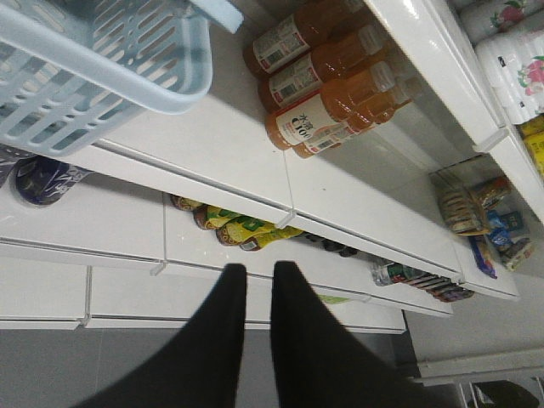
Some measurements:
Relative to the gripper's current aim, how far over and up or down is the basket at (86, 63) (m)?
left by 0.093 m, up by 0.050 m
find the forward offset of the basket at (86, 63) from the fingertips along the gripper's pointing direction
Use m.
about 0.141 m
